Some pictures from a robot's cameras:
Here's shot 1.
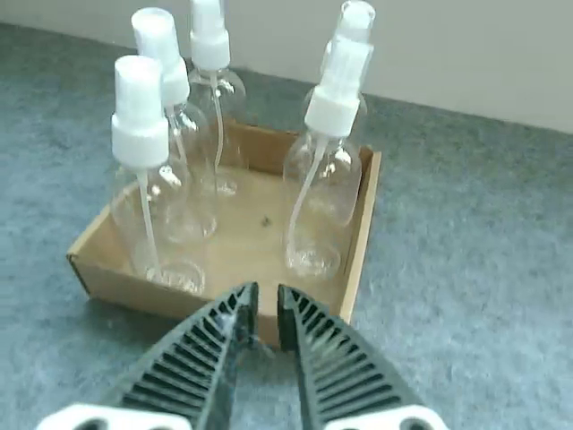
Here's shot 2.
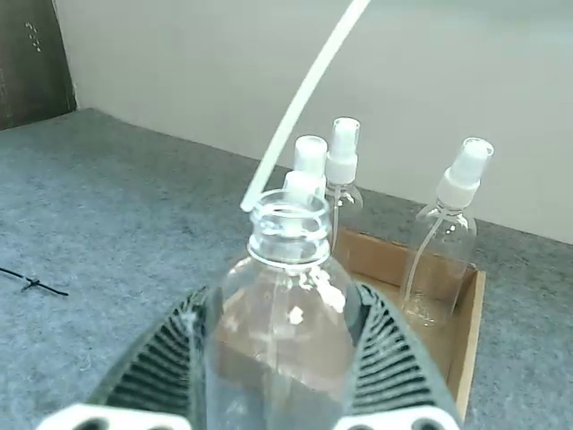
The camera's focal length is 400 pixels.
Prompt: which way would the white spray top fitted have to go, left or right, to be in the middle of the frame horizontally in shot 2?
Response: left

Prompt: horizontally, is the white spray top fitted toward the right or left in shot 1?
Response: left

